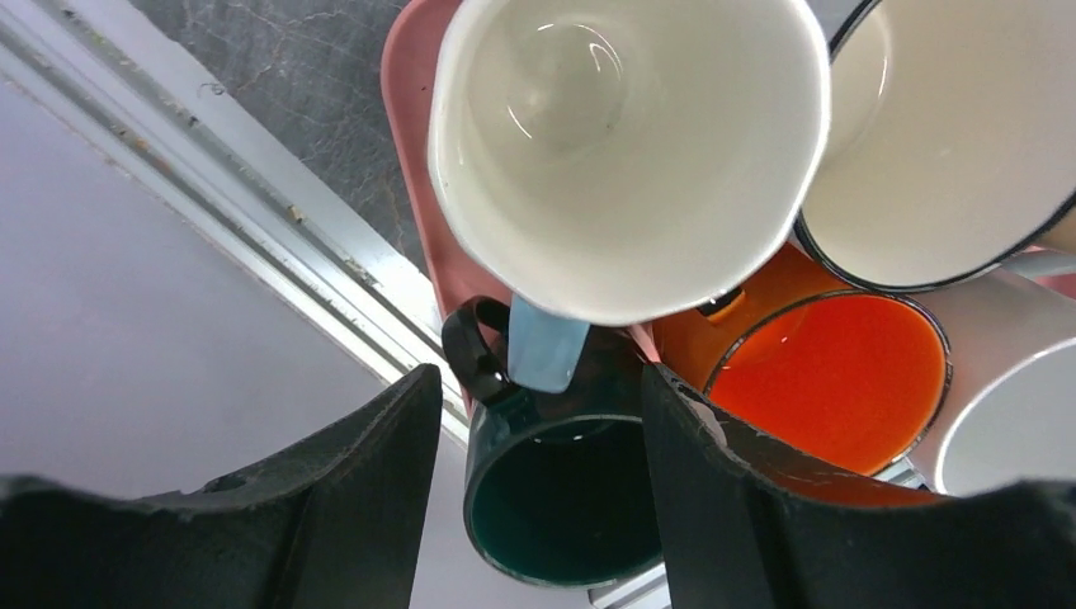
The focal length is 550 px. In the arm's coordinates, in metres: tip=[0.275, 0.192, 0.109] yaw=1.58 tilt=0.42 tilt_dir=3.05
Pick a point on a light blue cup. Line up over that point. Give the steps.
Light blue cup: at (547, 341)
Going straight down, the gripper lands at: (539, 374)
Error right in the image ≈ 0.002 m
Error up in the image ≈ 0.010 m
Image right, in the arm's axes = (cos(yaw), sin(yaw)) = (cos(1.58), sin(1.58)) = (-0.009, 1.000)
Image up, in the arm's axes = (-sin(yaw), cos(yaw)) = (-1.000, -0.009)
Move = error right * image right + error up * image up = 0.002 * (-0.009, 1.000) + 0.010 * (-1.000, -0.009) = (-0.010, 0.002) m
Target = tip + move = (0.275, 0.192) + (-0.010, 0.002) = (0.265, 0.194) m
Distance to move = sqrt((-0.010)^2 + 0.002^2) = 0.010 m
Already lined up (within 0.02 m)? 0.010 < 0.02, so yes
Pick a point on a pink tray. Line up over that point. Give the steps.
Pink tray: at (461, 278)
Going straight down, the gripper lands at: (539, 374)
Error right in the image ≈ -0.030 m
Error up in the image ≈ -0.014 m, ignoring height (the point only appears above the landing spot because of the viewpoint)
Image right, in the arm's axes = (cos(yaw), sin(yaw)) = (cos(1.58), sin(1.58)) = (-0.009, 1.000)
Image up, in the arm's axes = (-sin(yaw), cos(yaw)) = (-1.000, -0.009)
Move = error right * image right + error up * image up = -0.030 * (-0.009, 1.000) + (-0.014) * (-1.000, -0.009) = (0.014, -0.030) m
Target = tip + move = (0.275, 0.192) + (0.014, -0.030) = (0.289, 0.162) m
Distance to move = sqrt(0.014^2 + (-0.030)^2) = 0.033 m
Already lined up (within 0.02 m)? 0.033 >= 0.02, so no
